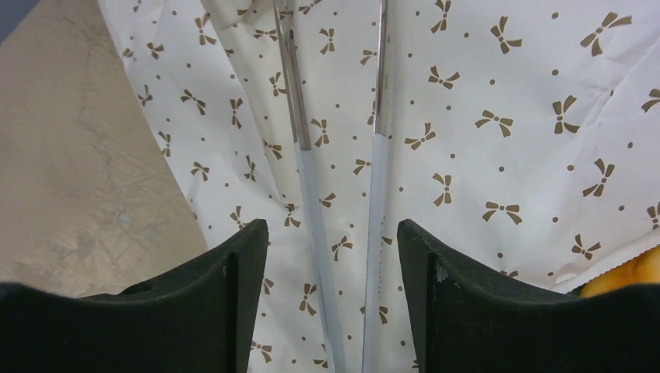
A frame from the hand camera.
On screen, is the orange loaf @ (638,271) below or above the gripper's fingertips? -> In the picture, the orange loaf @ (638,271) is below the gripper's fingertips.
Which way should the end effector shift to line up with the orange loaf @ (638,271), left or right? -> I'm going with right.
